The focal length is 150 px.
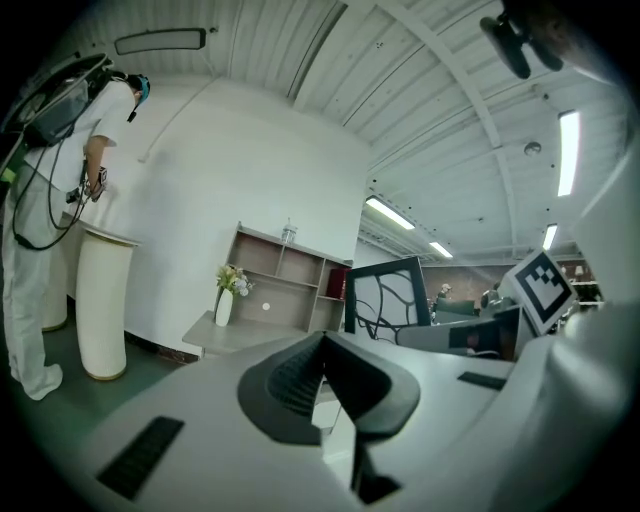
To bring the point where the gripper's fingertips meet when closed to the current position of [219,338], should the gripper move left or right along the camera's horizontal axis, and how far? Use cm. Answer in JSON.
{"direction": "left", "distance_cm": 45.7}

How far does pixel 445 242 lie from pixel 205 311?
4.859m

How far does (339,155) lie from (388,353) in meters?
1.684

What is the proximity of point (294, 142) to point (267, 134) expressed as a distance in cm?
24.8

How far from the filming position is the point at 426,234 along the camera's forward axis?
321.4cm

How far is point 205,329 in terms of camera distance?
573 millimetres

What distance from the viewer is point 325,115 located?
1.329 meters

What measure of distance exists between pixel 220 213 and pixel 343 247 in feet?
3.237

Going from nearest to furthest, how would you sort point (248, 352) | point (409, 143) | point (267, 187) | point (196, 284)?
point (248, 352)
point (196, 284)
point (267, 187)
point (409, 143)

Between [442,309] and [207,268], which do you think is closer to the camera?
[207,268]

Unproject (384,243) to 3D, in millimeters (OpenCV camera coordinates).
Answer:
(1936, -381, 4343)

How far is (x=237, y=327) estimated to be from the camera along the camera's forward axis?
737 mm

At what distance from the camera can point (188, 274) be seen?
78.5 centimetres

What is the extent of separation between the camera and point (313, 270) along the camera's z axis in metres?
1.147

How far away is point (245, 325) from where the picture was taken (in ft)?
2.633

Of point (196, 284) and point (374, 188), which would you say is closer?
point (196, 284)

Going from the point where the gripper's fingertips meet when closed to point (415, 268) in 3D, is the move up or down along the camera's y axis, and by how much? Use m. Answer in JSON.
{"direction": "up", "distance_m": 0.037}

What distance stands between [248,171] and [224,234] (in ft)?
1.672

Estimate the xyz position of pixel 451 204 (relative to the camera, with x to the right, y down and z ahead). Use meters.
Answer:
(2.284, -0.901, 2.065)

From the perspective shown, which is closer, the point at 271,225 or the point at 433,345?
the point at 433,345

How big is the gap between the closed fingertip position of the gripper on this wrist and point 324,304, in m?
1.112

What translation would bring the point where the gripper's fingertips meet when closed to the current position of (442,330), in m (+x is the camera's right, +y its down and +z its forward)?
(0.112, 0.020, 0.006)

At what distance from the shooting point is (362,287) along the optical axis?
22.3 cm

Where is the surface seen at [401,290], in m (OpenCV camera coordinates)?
(0.109, 0.046, 0.186)

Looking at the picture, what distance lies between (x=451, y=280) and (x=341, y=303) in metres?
5.189

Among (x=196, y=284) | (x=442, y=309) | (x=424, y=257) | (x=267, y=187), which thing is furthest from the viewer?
(x=424, y=257)

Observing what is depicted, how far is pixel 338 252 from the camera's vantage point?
1.266 m
